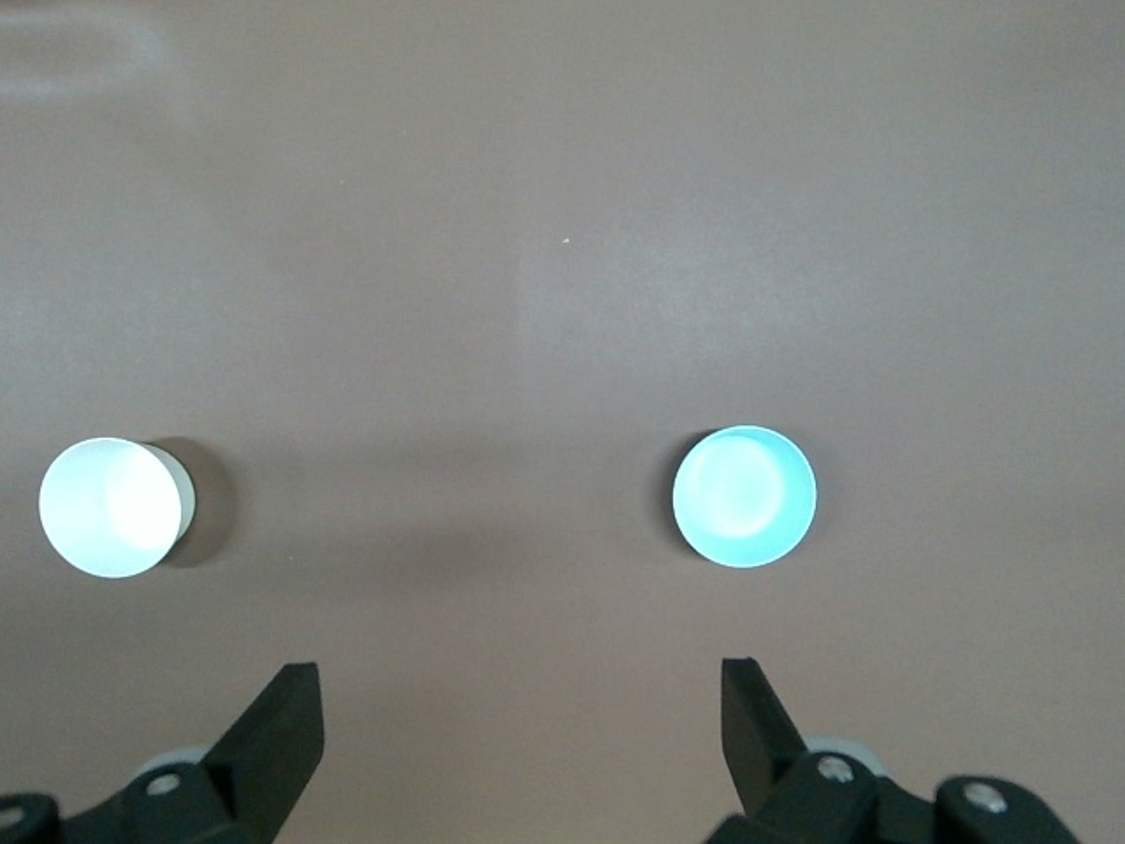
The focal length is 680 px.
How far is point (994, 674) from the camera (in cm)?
61.6
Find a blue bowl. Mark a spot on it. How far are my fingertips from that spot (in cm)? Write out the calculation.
Where the fingertips would meet: pixel (522, 672), depth ≈ 16.4 cm
Blue bowl: pixel (744, 491), depth ≈ 59.9 cm
Forward = object depth - fingertip depth = 59.9 - 16.4 = 43.5 cm
Right of the fingertips ≈ 16.7 cm
Down from the fingertips ≈ -0.1 cm
Total distance = sqrt(forward^2 + right^2 + down^2) = sqrt(43.5^2 + 16.7^2 + (-0.1)^2) = 46.6 cm
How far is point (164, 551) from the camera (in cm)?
56.7
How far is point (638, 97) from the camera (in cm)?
57.8
